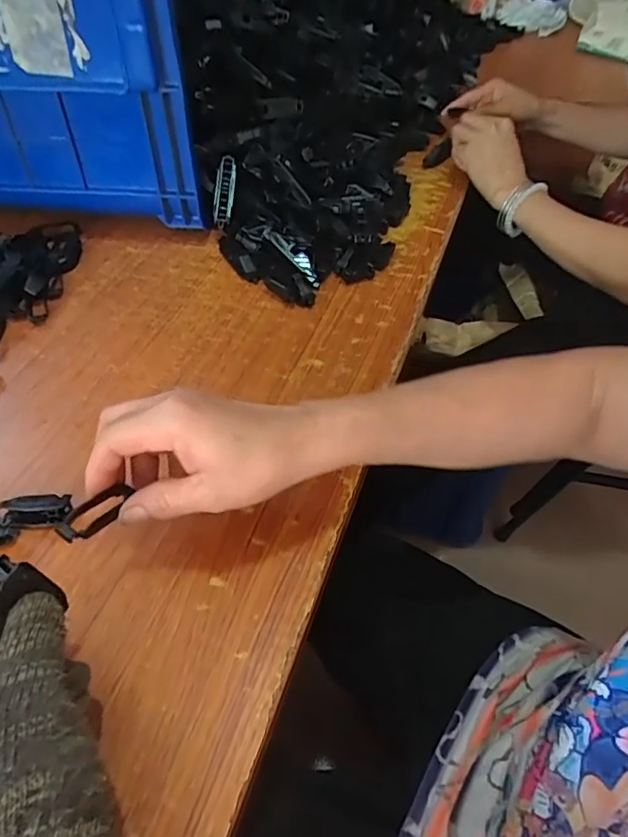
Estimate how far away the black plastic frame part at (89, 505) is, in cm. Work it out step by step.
Endpoints: (60, 536), (134, 489)
Real size ≈ 5.2 cm
Size in the image = √((134 − 60)² + (536 − 489)²) = 88 px
Focal length ≈ 530 px
Depth = focal length × real size / size in the image = 530 × 5.2 / 88 = 31.3 cm
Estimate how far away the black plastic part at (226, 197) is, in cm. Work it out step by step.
Endpoints: (228, 154), (220, 230)
Real size ≈ 8.4 cm
Size in the image = √((228 − 220)² + (230 − 154)²) = 76 px
Depth = focal length × real size / size in the image = 530 × 8.4 / 76 = 58.6 cm
